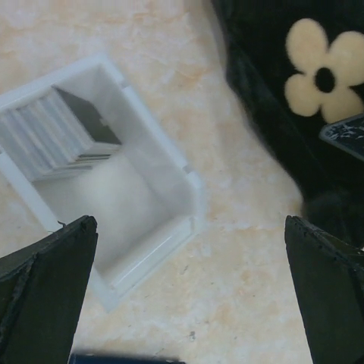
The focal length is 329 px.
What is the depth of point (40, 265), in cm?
9.4
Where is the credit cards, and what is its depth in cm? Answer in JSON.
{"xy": [52, 132], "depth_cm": 24.3}
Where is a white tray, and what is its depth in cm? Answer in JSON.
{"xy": [162, 258], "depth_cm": 29.3}
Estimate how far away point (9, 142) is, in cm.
23.0
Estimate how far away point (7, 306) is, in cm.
7.7
